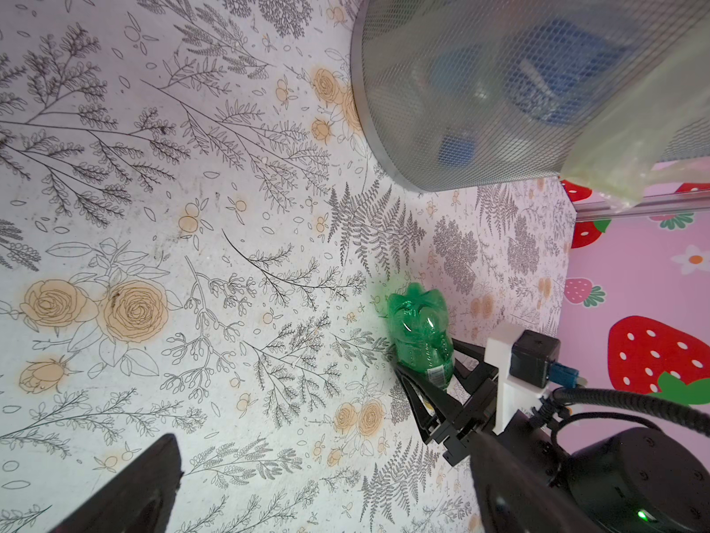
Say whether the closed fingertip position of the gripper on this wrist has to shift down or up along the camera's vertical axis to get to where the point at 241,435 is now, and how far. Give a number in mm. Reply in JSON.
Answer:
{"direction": "down", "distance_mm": 77}

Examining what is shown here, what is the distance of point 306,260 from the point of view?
276mm

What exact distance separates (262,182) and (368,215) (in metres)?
0.123

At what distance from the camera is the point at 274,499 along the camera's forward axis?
0.259 metres

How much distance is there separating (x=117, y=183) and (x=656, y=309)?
986 mm

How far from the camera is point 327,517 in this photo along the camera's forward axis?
0.985ft

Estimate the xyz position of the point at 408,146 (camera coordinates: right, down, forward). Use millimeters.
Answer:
(49, -106, 297)

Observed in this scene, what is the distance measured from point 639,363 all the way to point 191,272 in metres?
0.912

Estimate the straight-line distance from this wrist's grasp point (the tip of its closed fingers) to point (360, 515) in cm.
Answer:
32.4

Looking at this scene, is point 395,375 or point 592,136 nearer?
point 592,136

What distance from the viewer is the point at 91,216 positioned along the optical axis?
6.69 inches

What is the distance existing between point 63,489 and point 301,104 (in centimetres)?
31.1

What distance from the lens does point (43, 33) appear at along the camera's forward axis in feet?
0.512

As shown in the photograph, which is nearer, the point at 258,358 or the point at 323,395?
the point at 258,358

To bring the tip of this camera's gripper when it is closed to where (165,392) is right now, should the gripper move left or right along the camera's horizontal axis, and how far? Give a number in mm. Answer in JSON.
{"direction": "left", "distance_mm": 126}

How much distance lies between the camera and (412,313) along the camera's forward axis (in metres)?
0.311

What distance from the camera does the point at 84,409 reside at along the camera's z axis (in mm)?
167

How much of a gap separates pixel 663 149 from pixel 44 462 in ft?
1.285

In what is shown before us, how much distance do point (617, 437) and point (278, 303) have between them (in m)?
0.271

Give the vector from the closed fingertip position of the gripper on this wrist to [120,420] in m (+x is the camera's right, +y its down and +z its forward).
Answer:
(-0.147, 0.040, 0.089)

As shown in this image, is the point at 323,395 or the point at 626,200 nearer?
the point at 626,200

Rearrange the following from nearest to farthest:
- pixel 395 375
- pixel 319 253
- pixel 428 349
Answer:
pixel 319 253 → pixel 428 349 → pixel 395 375

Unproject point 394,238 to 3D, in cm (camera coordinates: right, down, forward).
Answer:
(4.4, -3.0, 35.9)

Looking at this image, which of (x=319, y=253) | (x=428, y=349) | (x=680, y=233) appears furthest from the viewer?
(x=680, y=233)

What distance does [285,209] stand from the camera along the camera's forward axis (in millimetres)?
260

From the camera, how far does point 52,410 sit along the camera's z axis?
157mm

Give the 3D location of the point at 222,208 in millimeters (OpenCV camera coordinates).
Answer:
(-104, -41, 223)
